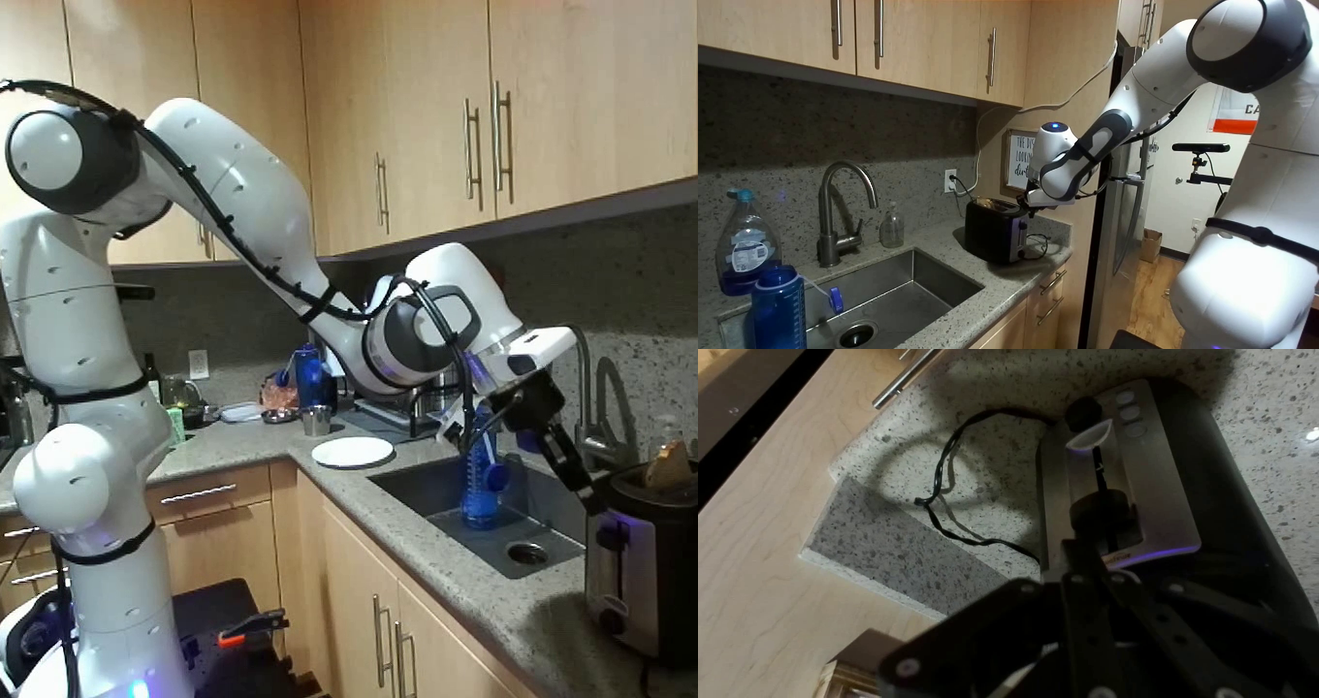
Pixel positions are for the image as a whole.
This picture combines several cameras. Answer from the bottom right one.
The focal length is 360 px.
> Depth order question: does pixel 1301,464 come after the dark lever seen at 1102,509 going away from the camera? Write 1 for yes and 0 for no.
1
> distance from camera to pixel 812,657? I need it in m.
Roughly 0.310 m
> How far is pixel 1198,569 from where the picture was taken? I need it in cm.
Roughly 18.0 cm
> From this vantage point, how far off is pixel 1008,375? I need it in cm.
Roughly 29.9 cm
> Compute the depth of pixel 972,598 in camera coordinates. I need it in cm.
Roughly 46.4 cm
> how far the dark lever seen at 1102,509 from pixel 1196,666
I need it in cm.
Roughly 13.6 cm
